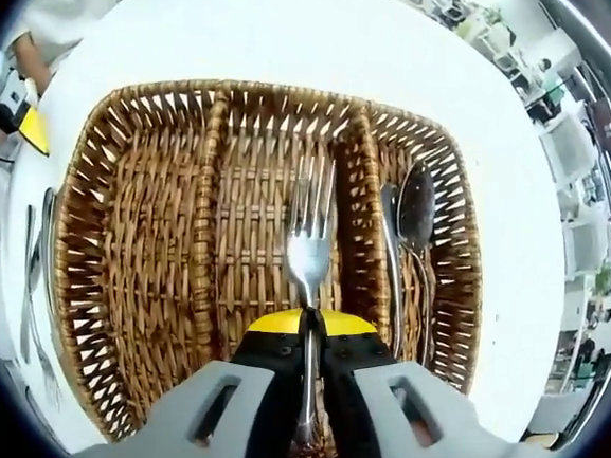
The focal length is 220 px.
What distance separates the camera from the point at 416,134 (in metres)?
0.142

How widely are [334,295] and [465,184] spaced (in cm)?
12.1

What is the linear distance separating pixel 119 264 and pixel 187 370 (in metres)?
0.079

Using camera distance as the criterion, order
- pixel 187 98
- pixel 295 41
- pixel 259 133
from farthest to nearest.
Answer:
1. pixel 295 41
2. pixel 259 133
3. pixel 187 98

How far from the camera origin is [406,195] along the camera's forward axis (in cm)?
14.5

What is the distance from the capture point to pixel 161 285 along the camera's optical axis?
4.37 inches

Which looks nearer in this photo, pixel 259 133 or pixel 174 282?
pixel 174 282

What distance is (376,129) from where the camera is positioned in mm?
140

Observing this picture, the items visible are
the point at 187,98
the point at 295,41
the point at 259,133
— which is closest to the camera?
the point at 187,98

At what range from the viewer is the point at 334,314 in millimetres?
106

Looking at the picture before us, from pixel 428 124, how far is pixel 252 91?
0.122m

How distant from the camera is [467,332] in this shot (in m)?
0.118

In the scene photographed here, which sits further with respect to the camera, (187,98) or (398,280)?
(398,280)

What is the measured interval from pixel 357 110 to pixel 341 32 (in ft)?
0.621

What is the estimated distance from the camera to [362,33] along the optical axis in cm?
20.8

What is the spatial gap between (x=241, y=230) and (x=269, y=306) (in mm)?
48

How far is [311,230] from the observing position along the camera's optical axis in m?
0.130

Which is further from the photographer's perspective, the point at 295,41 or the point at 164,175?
the point at 295,41

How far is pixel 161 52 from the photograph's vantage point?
0.136 meters

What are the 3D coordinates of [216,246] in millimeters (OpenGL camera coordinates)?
(-52, -11, -124)

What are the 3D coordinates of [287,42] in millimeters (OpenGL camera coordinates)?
(-19, 190, -170)

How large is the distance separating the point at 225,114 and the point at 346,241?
0.102 meters

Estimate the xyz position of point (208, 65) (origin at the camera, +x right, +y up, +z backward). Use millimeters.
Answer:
(-87, 143, -144)
